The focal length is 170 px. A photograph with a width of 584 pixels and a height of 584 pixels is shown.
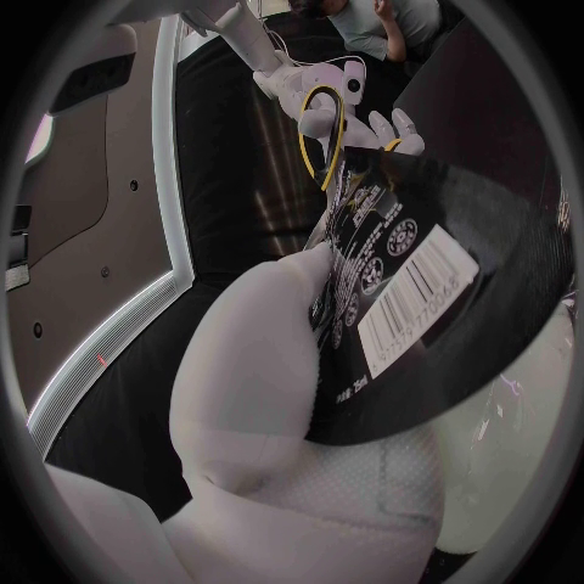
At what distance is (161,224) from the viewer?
1078mm

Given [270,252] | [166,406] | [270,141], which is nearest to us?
[166,406]

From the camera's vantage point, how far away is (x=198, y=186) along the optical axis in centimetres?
111.6

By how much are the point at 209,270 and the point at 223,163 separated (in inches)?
30.38

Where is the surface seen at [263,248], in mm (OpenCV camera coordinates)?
(-227, -246, 1208)

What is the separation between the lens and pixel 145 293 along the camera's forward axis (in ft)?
3.379

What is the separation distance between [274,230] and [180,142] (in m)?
1.031

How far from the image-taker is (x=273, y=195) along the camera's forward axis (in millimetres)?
1029

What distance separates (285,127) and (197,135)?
2.316ft

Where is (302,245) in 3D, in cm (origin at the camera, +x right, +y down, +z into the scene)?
(5.7, -24.7, 112.2)

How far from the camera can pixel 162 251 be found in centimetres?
113.4

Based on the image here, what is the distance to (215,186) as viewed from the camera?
1088 mm

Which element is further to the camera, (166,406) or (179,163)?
(179,163)

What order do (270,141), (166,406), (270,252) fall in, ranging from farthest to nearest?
1. (270,252)
2. (270,141)
3. (166,406)

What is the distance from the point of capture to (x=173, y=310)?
3.927ft

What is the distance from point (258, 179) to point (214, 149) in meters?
0.410

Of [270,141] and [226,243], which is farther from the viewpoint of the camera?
[226,243]

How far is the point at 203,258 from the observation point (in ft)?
4.560

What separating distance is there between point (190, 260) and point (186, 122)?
0.986 meters

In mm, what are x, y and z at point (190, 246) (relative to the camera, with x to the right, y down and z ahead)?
(-967, -327, 1362)

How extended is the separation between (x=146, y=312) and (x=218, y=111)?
1.345 metres

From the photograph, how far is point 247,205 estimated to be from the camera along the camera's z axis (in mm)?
1095
